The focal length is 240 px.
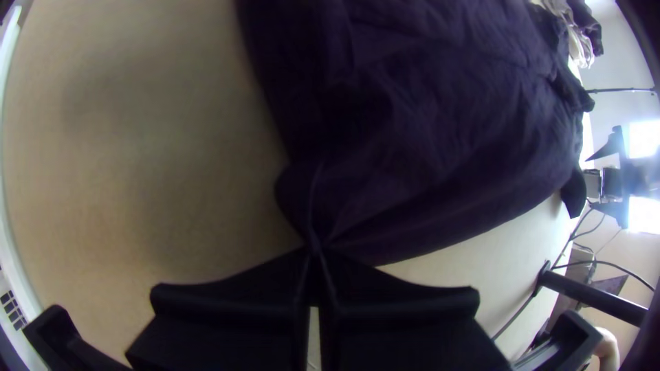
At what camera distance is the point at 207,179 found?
0.372ft

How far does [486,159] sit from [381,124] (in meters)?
0.104

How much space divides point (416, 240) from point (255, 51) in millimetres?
153

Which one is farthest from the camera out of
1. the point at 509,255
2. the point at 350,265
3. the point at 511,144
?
the point at 509,255

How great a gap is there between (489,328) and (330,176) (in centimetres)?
28.5

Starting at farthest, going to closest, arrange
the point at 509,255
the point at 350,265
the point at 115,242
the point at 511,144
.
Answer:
the point at 509,255 > the point at 511,144 > the point at 115,242 > the point at 350,265

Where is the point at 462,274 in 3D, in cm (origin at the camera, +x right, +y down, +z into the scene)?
(12.7, 7.2, 16.4)

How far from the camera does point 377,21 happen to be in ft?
0.410

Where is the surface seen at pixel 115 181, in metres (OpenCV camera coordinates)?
(-0.112, -0.005, 0.100)

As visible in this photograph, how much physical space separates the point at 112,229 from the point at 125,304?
0.052 meters

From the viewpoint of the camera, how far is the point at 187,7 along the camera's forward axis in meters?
0.097

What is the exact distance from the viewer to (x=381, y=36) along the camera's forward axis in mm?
127

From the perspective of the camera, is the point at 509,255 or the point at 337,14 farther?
the point at 509,255

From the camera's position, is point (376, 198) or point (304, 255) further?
point (376, 198)

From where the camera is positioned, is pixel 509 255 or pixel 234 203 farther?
pixel 509 255

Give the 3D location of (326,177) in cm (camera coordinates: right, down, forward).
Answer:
(0.7, -0.6, 12.1)

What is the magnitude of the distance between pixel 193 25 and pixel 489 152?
0.752 feet

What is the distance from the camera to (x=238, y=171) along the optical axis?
0.117 m

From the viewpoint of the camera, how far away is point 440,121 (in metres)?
0.139

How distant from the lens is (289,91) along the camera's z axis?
0.116m

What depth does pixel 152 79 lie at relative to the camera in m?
0.099

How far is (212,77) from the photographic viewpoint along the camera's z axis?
10.8cm

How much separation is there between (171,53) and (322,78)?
88mm
